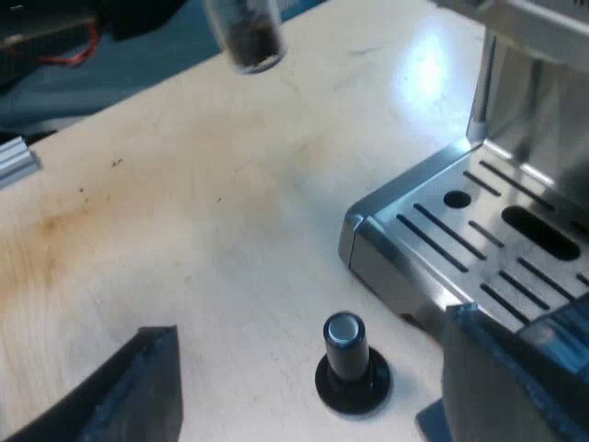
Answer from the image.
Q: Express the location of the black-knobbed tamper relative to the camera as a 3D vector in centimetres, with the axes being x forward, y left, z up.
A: [34.0, -2.9, -8.0]
